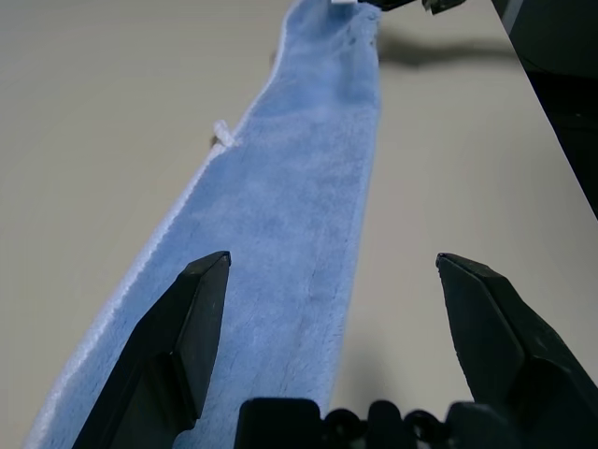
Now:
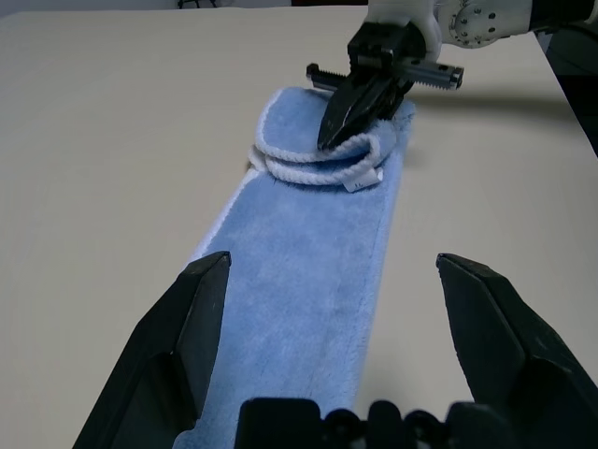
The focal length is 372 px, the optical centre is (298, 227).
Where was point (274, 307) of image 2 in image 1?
[244, 293]
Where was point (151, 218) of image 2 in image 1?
[104, 195]
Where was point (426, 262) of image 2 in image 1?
[403, 246]
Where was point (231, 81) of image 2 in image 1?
[194, 49]
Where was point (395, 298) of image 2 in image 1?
[372, 284]
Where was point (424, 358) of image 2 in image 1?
[402, 346]
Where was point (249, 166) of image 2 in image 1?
[215, 140]
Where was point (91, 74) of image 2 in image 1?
[30, 30]
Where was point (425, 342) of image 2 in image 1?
[403, 330]
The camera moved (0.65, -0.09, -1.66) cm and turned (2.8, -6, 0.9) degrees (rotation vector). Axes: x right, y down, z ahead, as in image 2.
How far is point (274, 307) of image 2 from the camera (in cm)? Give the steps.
In image 1: (244, 293)
Lens distortion: small
Corrected for the turn = (244, 293) rotated by (-2.8, 6, -0.9) degrees = (284, 312)
Shift in x = 284 - 274 = 10 px
Pixels from centre = 284 - 298 = -14 px
Depth = (focal length * move right - pixels from centre * move ahead) / shift = (372 * 0.65 - (-14) * (-1.66)) / 10 = (241.8 - 23.24) / 10 = 218.56 / 10 = 21.9 cm
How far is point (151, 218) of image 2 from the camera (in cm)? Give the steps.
In image 1: (104, 195)
Lens distortion: small
Corrected for the turn = (104, 195) rotated by (-2.8, 6, -0.9) degrees = (151, 217)
Shift in y = 217 - 218 = -1 px, too small to triangulate
Depth ~ 27.9 cm
